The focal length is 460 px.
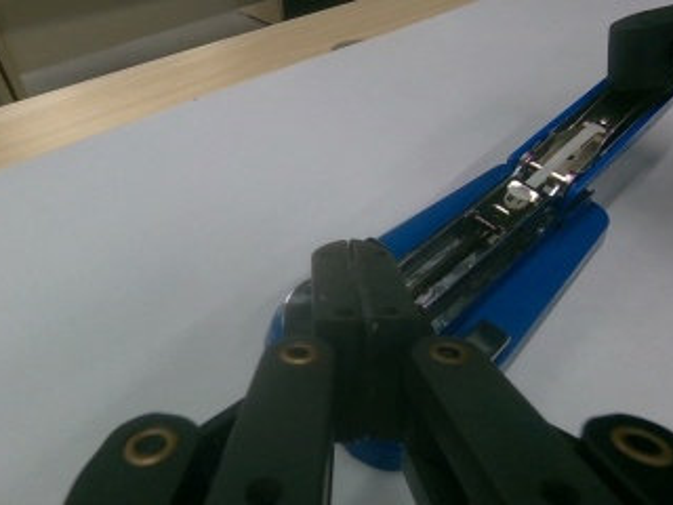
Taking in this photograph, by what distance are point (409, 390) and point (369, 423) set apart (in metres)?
0.01

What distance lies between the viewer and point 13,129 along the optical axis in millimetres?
243

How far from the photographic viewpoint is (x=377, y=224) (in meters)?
0.18

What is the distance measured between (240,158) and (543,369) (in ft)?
0.47

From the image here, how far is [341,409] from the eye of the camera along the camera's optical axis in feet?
0.26

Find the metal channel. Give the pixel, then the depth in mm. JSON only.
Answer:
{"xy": [577, 150], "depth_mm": 166}

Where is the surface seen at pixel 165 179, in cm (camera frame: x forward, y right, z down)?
(18.8, -7.2, -3.1)

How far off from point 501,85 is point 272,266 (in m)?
0.19

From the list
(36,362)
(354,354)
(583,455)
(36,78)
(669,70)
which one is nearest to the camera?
(583,455)

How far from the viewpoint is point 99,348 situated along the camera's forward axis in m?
0.13

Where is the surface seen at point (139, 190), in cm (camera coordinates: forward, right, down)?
(18.3, -8.1, -2.6)

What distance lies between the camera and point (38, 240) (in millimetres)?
159

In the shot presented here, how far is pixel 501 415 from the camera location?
0.06 metres

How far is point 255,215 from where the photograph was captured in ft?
0.58

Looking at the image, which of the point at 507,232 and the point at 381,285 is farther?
the point at 507,232

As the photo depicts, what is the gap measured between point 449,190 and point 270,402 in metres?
0.15

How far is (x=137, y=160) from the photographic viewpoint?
0.641ft

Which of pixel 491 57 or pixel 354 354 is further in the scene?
pixel 491 57
